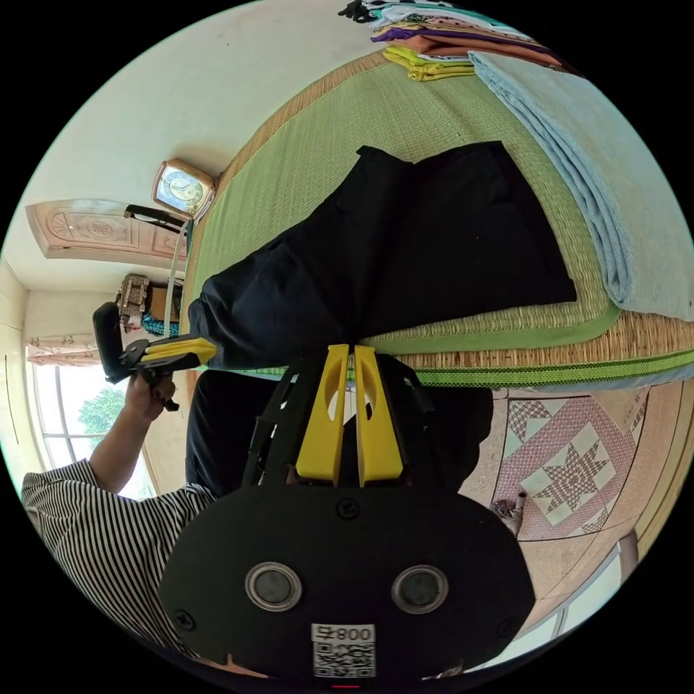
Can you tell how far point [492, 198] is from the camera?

The camera is 127 mm from point [492, 198].

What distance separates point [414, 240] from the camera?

Roughly 178 mm from the viewpoint.

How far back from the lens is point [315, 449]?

Around 65 mm.

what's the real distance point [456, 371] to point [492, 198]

I'd say 168 mm.

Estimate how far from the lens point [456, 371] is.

I'd say 165 mm.

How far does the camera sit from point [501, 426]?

The depth is 609 mm.

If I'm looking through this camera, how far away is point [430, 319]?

Roughly 175 mm from the viewpoint.

